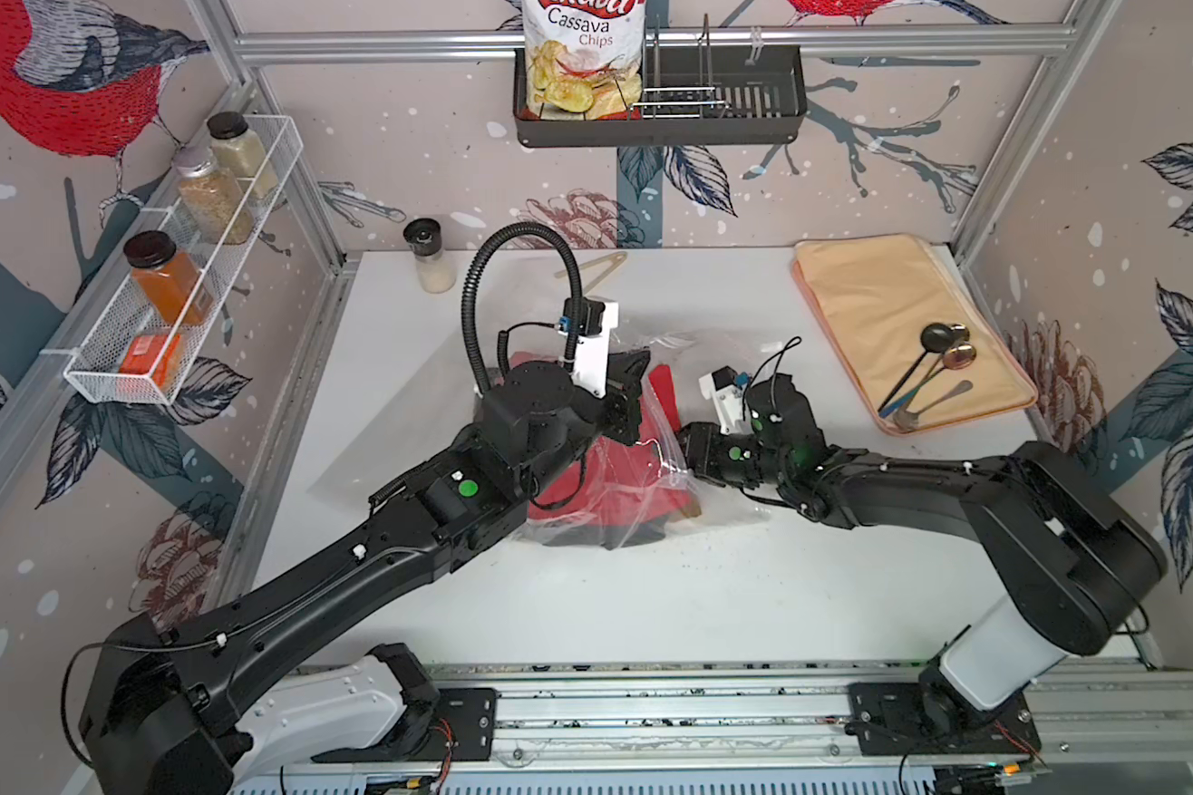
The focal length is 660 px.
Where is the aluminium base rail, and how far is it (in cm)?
(819, 746), 73.9 cm
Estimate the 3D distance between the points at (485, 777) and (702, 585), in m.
0.33
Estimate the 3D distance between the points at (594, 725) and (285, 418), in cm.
67.5
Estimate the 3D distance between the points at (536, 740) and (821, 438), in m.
0.47
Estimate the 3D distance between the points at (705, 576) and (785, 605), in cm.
10.4
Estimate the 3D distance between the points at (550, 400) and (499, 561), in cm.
44.8
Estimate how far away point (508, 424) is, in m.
0.51
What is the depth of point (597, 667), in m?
0.81
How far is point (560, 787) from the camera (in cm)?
71.2
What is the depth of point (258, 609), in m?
0.44
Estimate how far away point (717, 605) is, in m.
0.85
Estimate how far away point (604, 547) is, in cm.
84.0
